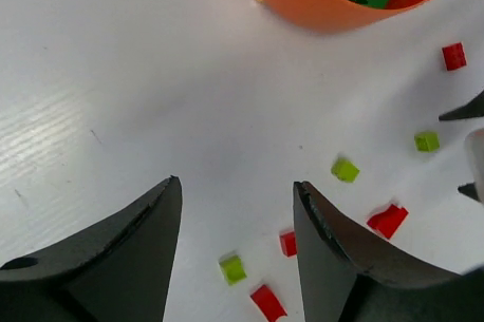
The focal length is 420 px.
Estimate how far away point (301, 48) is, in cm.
34.8
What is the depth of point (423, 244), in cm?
39.9
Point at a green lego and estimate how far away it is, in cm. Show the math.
Pixel: (230, 263)
Edge pixels: (227, 256), (237, 281)
Size in the image = sqrt((237 - 227)^2 + (281 - 256)^2) = 27 px
Physical size: about 2.1 cm
Distance from the camera = focal length * physical size / size in the image = 420 * 2.1 / 27 = 32.7 cm
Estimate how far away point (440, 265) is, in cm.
40.7
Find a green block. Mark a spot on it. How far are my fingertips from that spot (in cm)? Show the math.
Where the fingertips would meet: at (235, 188), depth: about 14.9 cm
Green block: at (343, 170), depth: about 34.9 cm
Forward = object depth - fingertip depth = 34.9 - 14.9 = 20.0 cm
Right of the fingertips: about 8.3 cm
Down from the fingertips: about 0.9 cm
Straight-line distance = sqrt(forward^2 + right^2 + down^2) = sqrt(20.0^2 + 8.3^2 + 0.9^2) = 21.7 cm
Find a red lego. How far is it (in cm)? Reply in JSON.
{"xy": [454, 54], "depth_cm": 39.4}
